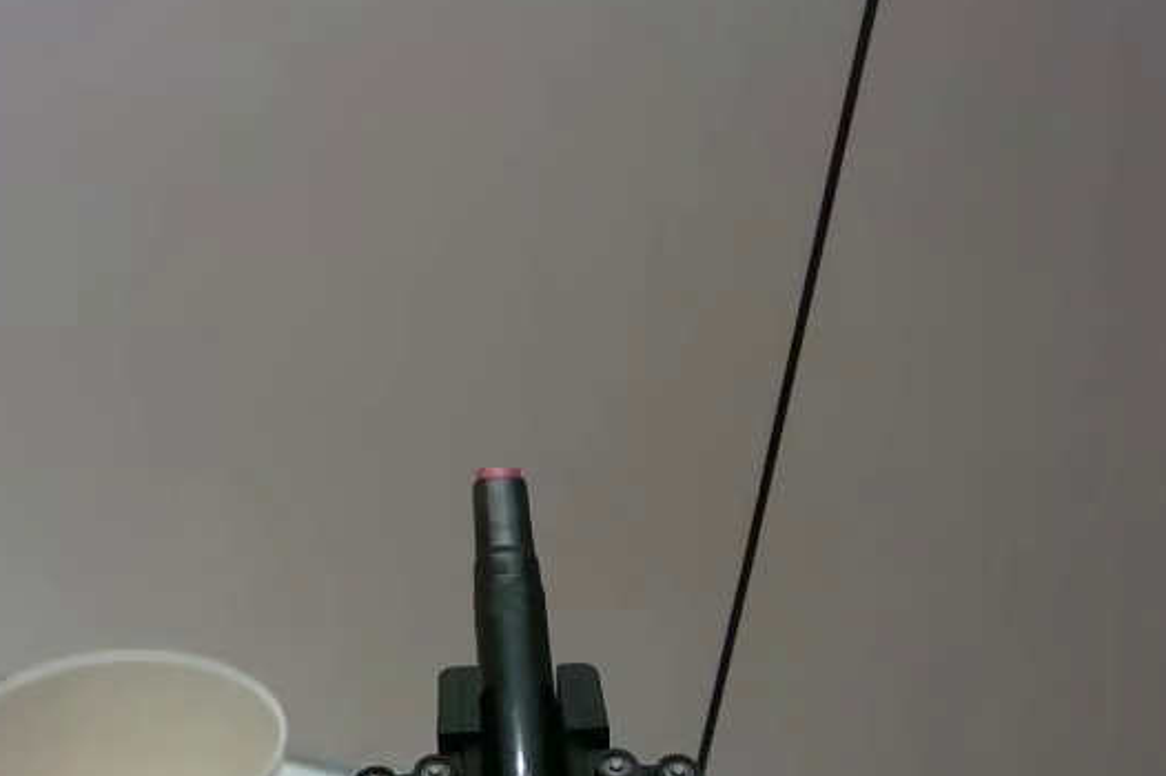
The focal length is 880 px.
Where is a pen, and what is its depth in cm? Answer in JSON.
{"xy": [508, 610], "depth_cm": 15.6}
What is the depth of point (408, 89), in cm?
33.3
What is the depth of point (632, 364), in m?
0.344
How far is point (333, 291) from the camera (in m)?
0.361
